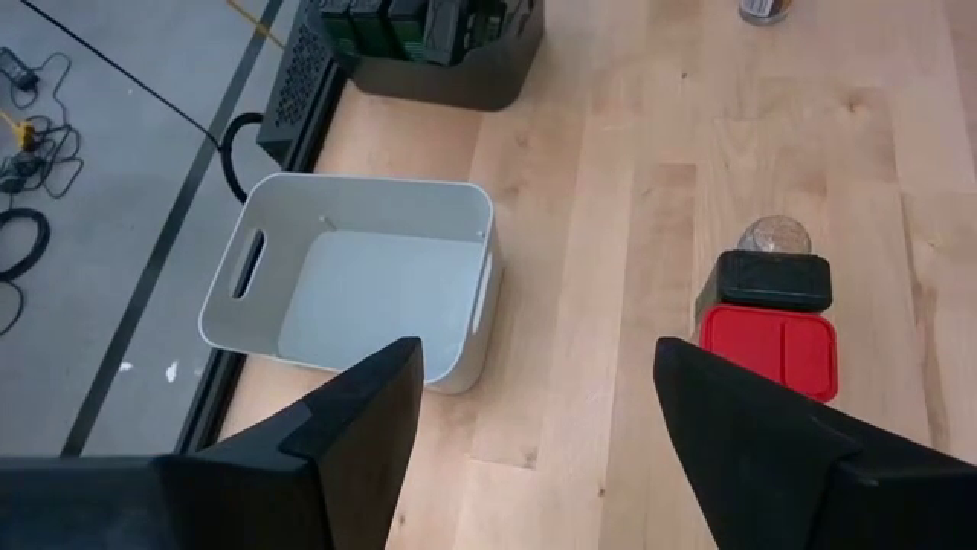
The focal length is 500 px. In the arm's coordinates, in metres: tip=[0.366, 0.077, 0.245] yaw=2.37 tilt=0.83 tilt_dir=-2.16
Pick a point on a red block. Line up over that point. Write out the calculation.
Red block: at (779, 342)
Going straight down, the gripper lands at: (582, 470)
Gap right in the picture ≈ 0.110 m
Gap up in the picture ≈ 0.053 m
Picture right, in the arm's axes = (cos(yaw), sin(yaw)) = (cos(2.37), sin(2.37)) = (-0.717, 0.697)
Picture up, in the arm's axes = (-sin(yaw), cos(yaw)) = (-0.697, -0.717)
Move = gap right × picture right + gap up × picture up = 0.110 × (-0.717, 0.697) + 0.053 × (-0.697, -0.717) = (-0.116, 0.039) m
New position = tip + move = (0.366, 0.077) + (-0.116, 0.039) = (0.250, 0.116) m
Distance to move = √((-0.116)² + 0.039²) = 0.122 m
Lined up to begin with (within 0.02 m)? 0.122 ≥ 0.02, so no
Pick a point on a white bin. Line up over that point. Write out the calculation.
White bin: at (377, 272)
Going straight down, the gripper lands at: (582, 470)
Gap right in the picture ≈ -0.156 m
Gap up in the picture ≈ 0.158 m
Picture right, in the arm's axes = (cos(yaw), sin(yaw)) = (cos(2.37), sin(2.37)) = (-0.717, 0.697)
Picture up, in the arm's axes = (-sin(yaw), cos(yaw)) = (-0.697, -0.717)
Move = gap right × picture right + gap up × picture up = -0.156 × (-0.717, 0.697) + 0.158 × (-0.697, -0.717) = (0.002, -0.222) m
New position = tip + move = (0.366, 0.077) + (0.002, -0.222) = (0.368, -0.145) m
Distance to move = √(0.002² + (-0.222)²) = 0.222 m
Lined up to begin with (within 0.02 m)? 0.222 ≥ 0.02, so no
